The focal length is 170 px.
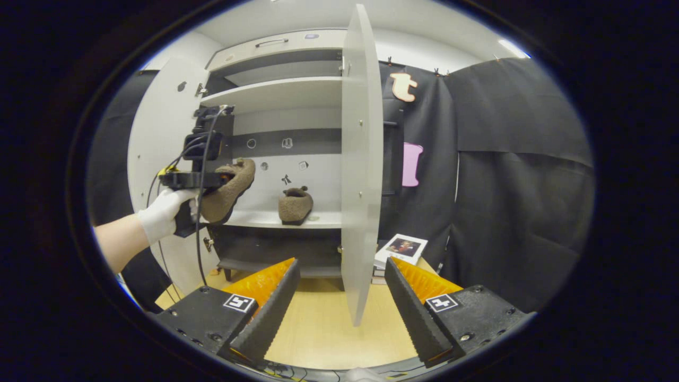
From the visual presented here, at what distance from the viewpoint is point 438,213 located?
3.343 feet

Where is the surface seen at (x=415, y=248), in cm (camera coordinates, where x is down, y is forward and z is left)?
(27.5, 68.2, -33.7)

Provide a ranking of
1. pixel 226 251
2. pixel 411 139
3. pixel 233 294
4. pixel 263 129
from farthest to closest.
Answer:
1. pixel 411 139
2. pixel 263 129
3. pixel 226 251
4. pixel 233 294

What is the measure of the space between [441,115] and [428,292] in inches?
49.24

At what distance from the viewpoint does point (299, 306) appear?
0.444m

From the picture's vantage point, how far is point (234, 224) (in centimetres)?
43.4

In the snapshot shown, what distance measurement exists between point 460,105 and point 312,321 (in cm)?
152.3

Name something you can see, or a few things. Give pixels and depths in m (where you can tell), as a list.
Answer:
- grey-and-white shoe cabinet [276, 87]: 0.389 m
- light wooden floor [324, 323]

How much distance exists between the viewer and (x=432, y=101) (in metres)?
0.904

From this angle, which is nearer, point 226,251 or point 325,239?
point 226,251

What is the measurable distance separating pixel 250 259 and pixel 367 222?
0.543 meters

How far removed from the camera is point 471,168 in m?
0.822

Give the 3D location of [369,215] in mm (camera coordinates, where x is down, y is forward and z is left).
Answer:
(27, 187, -32)

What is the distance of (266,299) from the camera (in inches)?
3.01

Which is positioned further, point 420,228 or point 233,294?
point 420,228

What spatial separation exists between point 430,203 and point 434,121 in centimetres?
63.9

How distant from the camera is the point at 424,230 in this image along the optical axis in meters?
1.052

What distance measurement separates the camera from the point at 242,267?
0.466 meters
